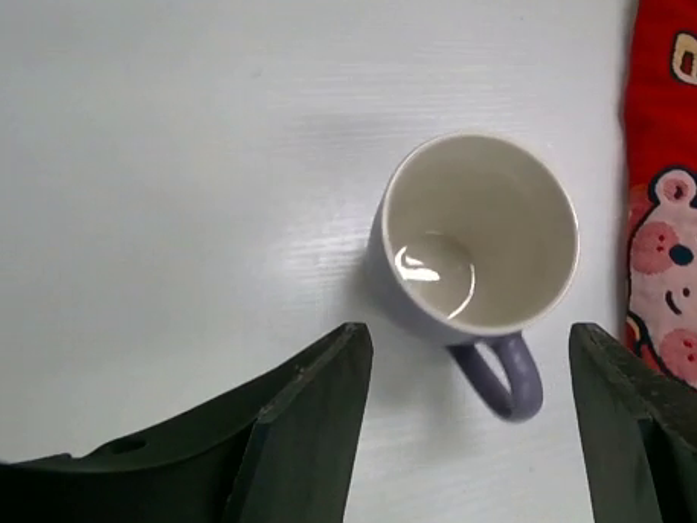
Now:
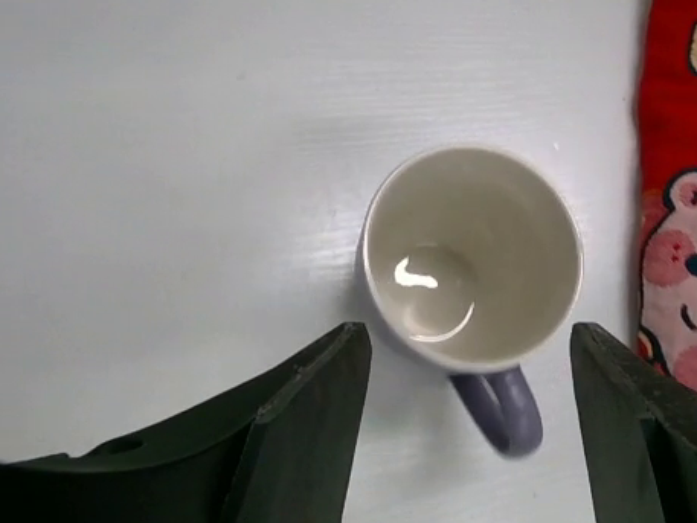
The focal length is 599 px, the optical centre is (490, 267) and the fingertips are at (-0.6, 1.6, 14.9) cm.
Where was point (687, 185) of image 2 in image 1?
[670, 181]
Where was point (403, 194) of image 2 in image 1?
[416, 178]
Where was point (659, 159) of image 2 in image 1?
[645, 157]
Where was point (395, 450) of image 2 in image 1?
[401, 425]
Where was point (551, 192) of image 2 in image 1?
[551, 179]
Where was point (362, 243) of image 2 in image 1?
[380, 220]
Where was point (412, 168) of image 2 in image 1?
[424, 153]
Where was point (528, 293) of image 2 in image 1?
[529, 271]
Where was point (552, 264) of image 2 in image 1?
[551, 245]
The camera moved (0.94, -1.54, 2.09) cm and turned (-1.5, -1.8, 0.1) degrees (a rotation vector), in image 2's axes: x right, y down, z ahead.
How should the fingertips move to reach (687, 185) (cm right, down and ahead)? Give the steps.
In image 1: (670, 181)
Lens distortion: small
Without the rotation = (670, 181) rotated by (1.5, 1.8, -0.1) degrees = (691, 164)
Shift in y = 164 − 185 = -21 px
Pixels from centre = 164 − 267 = -103 px
Depth = (focal length × move down − pixels from centre × move ahead) ÷ shift = (599 × (-1.54) − (-103) × 2.09) ÷ (-21) = (-922.46 − (-215.27)) ÷ (-21) = -707.19 ÷ (-21) = 33.7 cm
Right of the camera = (x − centre x) × depth ÷ focal length = (687 − 490) × 33.7 ÷ 599 = 11.1 cm
Down from the camera = (y − centre y) × depth ÷ focal length = (185 − 267) × 33.7 ÷ 599 = -4.6 cm
Offset = (right, down, depth) − fingertips = (11.1, -4.6, 33.7) − (-0.6, 1.6, 14.9) = (11.7, -6.2, 18.8) cm
If I closed now, would that point be between the fingertips? no
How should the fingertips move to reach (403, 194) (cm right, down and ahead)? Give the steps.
In image 1: (416, 178)
Lens distortion: small
Without the rotation = (416, 178) rotated by (1.5, 1.8, -0.1) degrees = (435, 162)
Shift in x = 435 − 403 = 32 px
Pixels from centre = 435 − 490 = -55 px
Depth = (focal length × move right − pixels from centre × move ahead) ÷ shift = (599 × 0.94 − (-55) × 2.09) ÷ 32 = (563.06 − (-114.95)) ÷ 32 = 678.01 ÷ 32 = 21.2 cm
Right of the camera = (x − centre x) × depth ÷ focal length = (403 − 490) × 21.2 ÷ 599 = -3.1 cm
Down from the camera = (y − centre y) × depth ÷ focal length = (194 − 267) × 21.2 ÷ 599 = -2.6 cm
Offset = (right, down, depth) − fingertips = (-3.1, -2.6, 21.2) − (-0.6, 1.6, 14.9) = (-2.5, -4.2, 6.3) cm
If I closed now, would that point be between the fingertips? no
